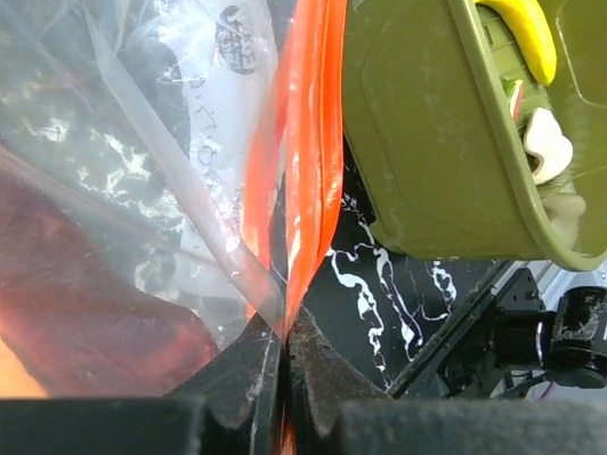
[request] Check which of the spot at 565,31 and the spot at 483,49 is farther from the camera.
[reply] The farther one is the spot at 565,31.
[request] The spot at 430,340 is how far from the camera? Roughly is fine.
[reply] Depth: 0.48 m.
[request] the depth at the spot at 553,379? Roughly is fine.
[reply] Close to 0.46 m.
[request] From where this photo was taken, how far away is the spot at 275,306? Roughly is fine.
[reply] About 0.11 m.
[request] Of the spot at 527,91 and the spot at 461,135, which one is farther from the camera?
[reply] The farther one is the spot at 527,91.
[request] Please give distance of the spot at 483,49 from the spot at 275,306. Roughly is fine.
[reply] My estimate is 0.25 m.
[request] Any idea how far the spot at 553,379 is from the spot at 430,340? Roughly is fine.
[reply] That's roughly 0.12 m.
